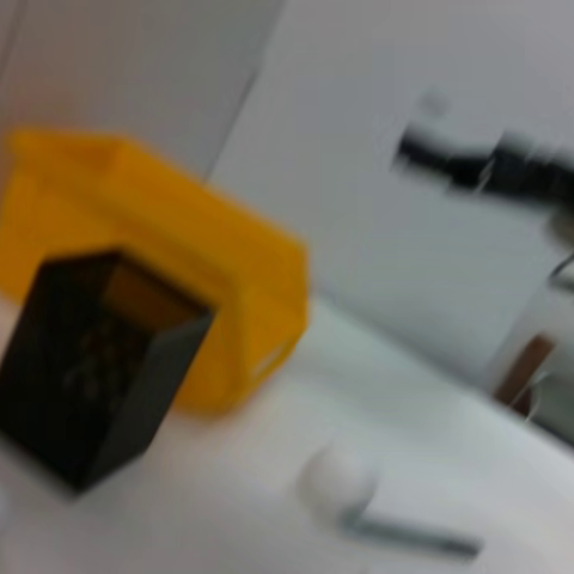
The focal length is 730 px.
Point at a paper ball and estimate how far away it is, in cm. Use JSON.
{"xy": [337, 480], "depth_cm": 46.2}
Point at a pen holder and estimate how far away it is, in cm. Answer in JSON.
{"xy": [93, 365], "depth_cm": 35.9}
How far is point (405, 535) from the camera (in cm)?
48.7
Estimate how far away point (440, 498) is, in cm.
56.9
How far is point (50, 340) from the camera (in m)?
0.365
